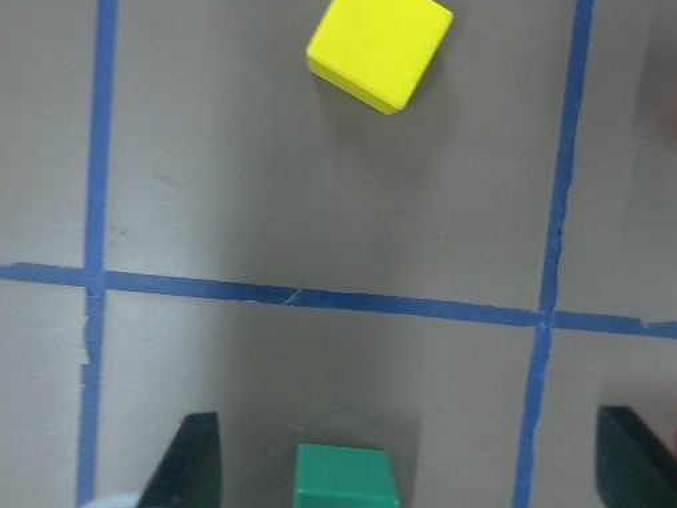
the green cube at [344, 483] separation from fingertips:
6 inches
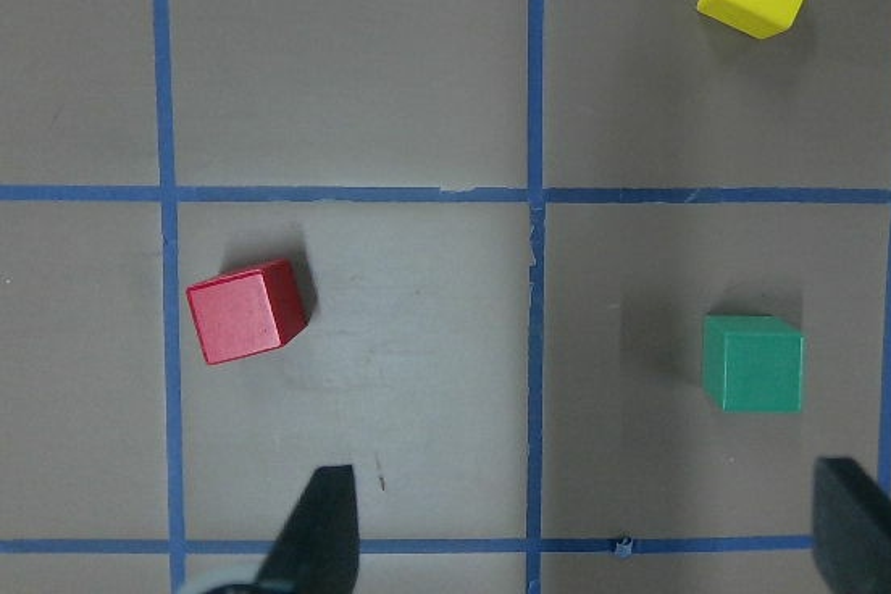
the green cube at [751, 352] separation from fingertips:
13 inches
